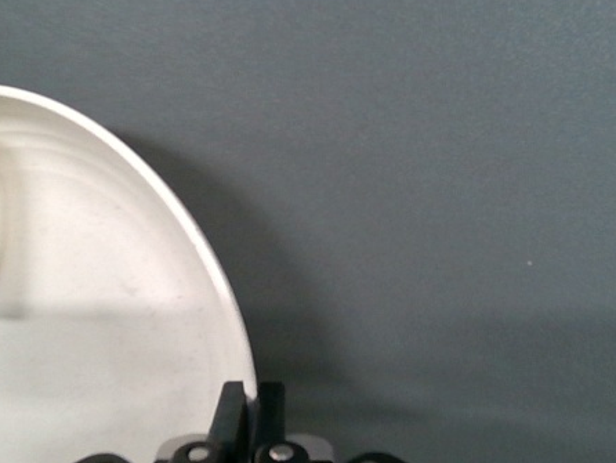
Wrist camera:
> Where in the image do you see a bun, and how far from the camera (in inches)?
I can't tell, because I don't see any bun.
